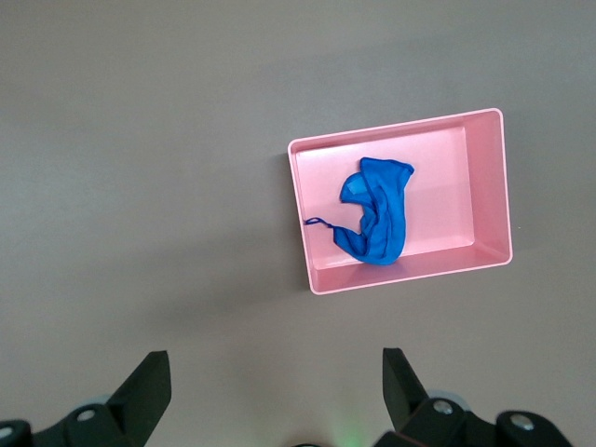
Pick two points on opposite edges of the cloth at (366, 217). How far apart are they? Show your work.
Actual size ~ 18.5 cm
Edge pixels: (344, 249), (406, 163)
Size in pixels = sqrt((406 - 344)**2 + (249 - 163)**2) = 106 px
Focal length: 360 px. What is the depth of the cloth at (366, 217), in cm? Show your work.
Depth = focal length * actual size / size in pixels = 360 * 18.5 / 106 = 62.8 cm
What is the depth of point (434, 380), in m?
0.70
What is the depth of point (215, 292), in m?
0.67
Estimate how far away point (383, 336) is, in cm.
68.4
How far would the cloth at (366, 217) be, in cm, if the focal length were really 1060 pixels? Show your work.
Depth = focal length * actual size / size in pixels = 1060 * 18.5 / 106 = 185.0 cm
